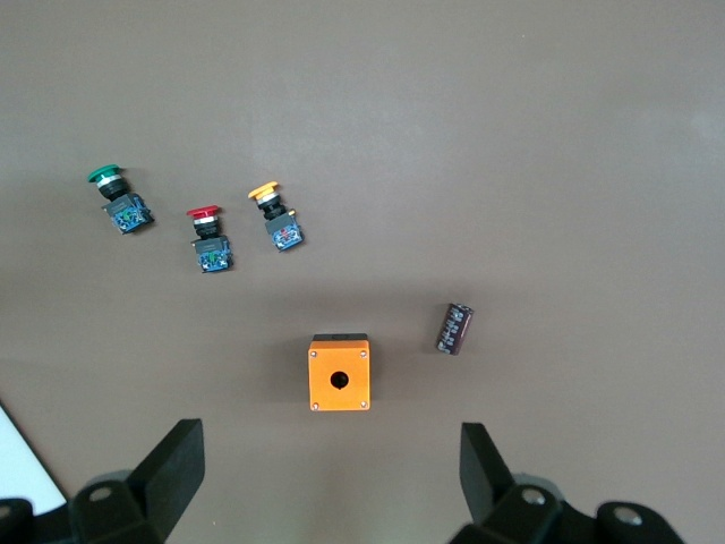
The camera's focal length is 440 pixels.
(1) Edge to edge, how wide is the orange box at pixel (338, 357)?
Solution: Maybe 7.0 cm.
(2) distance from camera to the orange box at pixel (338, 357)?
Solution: I'd estimate 51.9 cm.
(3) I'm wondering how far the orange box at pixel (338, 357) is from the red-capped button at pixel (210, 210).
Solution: About 23.3 cm, straight-line.
